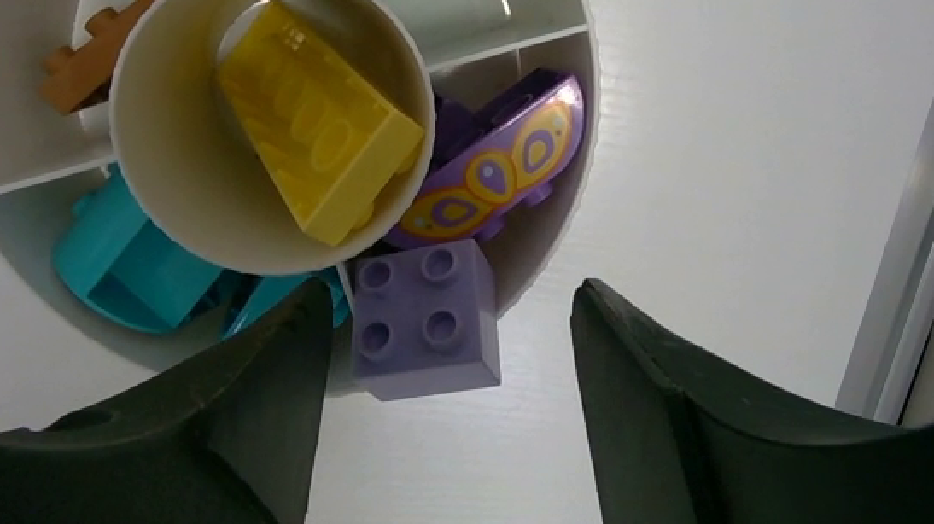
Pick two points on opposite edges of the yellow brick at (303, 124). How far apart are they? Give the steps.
True span: about 3.1 cm
Endpoints: (265, 168), (354, 69)
Apparent span = sqrt((354 - 265)^2 + (168 - 69)^2) = 133 px
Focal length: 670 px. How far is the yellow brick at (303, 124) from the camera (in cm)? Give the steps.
Depth = focal length * true span / apparent span = 670 * 3.1 / 133 = 15.6 cm
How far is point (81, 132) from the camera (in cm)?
18.3
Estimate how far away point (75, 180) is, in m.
0.176
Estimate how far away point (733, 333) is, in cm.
29.8
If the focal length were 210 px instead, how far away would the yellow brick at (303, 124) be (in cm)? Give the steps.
Depth = focal length * true span / apparent span = 210 * 3.1 / 133 = 4.9 cm
